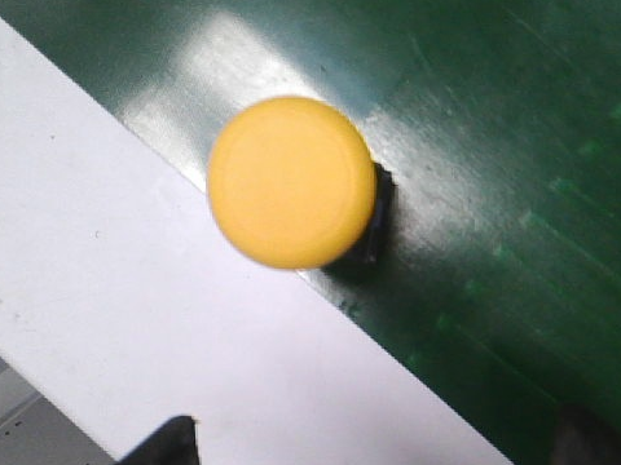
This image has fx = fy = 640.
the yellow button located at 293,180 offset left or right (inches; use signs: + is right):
-0.7
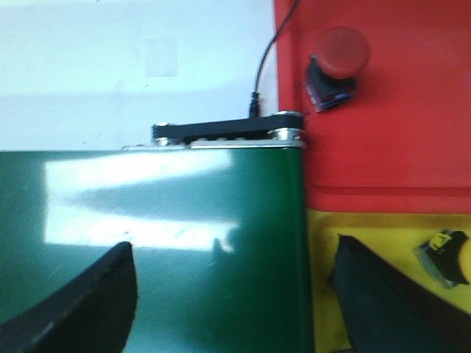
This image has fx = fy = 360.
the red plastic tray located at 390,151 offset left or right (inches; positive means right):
5.2
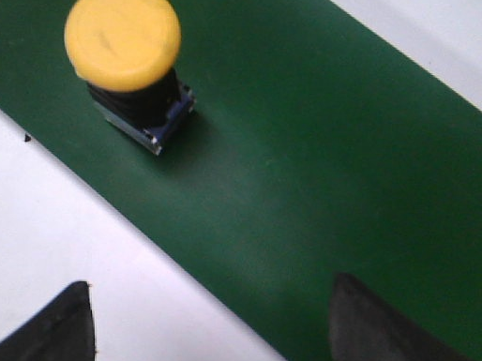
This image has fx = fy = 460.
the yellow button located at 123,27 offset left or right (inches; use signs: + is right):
-0.9
